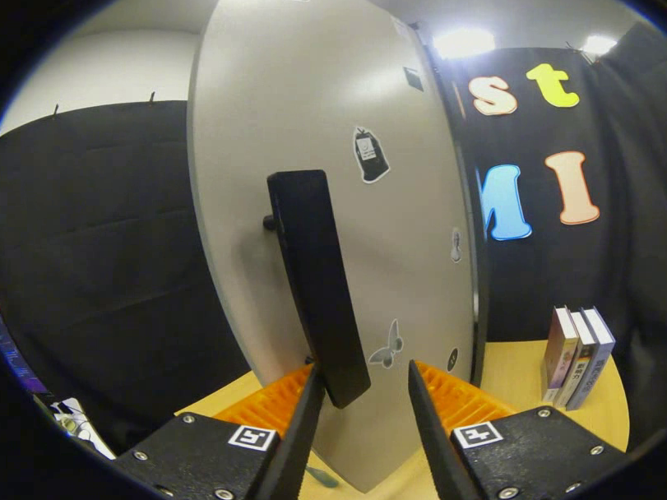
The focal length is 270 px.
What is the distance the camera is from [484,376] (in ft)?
1.809

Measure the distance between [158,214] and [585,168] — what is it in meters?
1.650

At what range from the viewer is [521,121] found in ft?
2.288

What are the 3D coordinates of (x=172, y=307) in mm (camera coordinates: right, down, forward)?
(-676, 269, 951)

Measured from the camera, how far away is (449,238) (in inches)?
11.39

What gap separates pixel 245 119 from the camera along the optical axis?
0.377 ft

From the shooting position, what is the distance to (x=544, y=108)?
2.051 ft

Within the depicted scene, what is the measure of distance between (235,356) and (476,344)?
1.064 m

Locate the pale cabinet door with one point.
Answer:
(296,108)

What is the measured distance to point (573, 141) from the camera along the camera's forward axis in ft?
1.930

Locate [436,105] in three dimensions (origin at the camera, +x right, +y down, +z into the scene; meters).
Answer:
(0.126, -0.216, 0.284)

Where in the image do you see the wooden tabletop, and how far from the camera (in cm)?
[511,370], 53.2 cm

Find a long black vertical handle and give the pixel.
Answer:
(313, 270)

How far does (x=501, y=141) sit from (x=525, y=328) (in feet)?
2.741

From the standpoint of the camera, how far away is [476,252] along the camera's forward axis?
0.336m

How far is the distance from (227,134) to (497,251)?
998 mm

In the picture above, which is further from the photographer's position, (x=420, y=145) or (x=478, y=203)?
(x=478, y=203)

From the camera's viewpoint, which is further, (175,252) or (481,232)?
(175,252)

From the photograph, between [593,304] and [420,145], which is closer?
[420,145]

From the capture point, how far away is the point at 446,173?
0.290 metres
